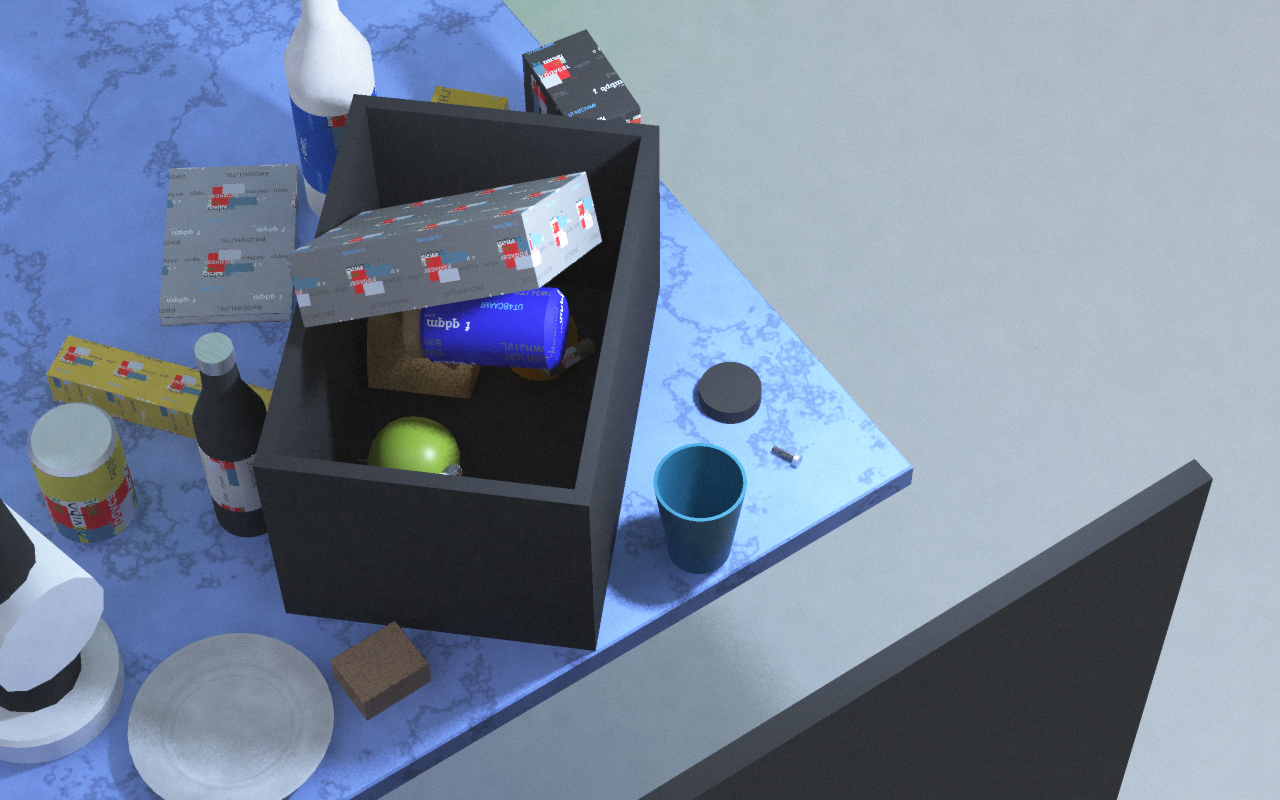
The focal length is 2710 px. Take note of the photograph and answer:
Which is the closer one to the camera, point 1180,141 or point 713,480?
point 713,480

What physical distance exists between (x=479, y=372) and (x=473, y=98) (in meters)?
0.298

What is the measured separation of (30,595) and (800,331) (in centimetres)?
154.6

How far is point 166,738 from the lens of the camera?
85.45 inches

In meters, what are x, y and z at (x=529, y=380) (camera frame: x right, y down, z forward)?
(-0.097, -0.017, 2.374)

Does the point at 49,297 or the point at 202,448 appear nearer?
the point at 202,448

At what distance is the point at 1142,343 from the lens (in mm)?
3382

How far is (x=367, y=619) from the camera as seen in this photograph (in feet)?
7.327

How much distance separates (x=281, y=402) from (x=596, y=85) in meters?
0.443

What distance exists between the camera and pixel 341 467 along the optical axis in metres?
2.063

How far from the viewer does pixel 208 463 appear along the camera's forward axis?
86.93 inches

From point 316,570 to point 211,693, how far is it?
13.5cm

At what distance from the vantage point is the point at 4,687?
204.8cm

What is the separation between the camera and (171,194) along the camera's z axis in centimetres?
248.6

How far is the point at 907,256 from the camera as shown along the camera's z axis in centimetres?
346.4

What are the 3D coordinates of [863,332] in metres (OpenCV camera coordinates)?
(0.280, -0.085, 3.395)

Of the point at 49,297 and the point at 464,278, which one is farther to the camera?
the point at 49,297
